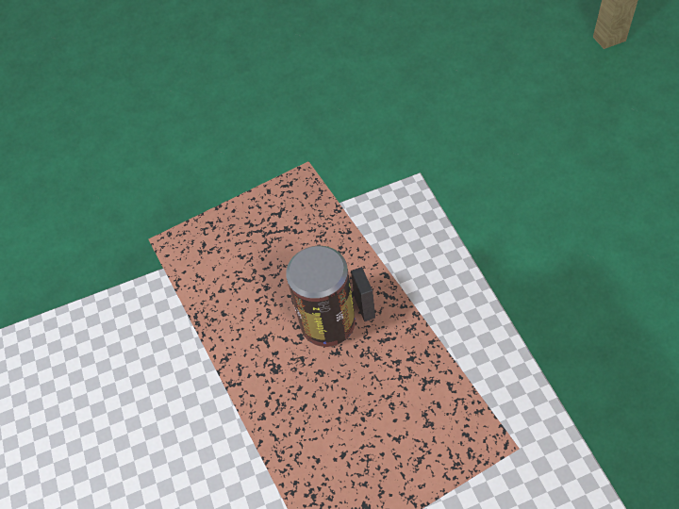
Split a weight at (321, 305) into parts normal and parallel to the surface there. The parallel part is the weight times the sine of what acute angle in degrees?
~90°
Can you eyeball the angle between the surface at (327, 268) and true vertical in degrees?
~90°
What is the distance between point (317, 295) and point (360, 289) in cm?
~8 centimetres
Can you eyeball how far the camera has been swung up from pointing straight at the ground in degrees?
~34°
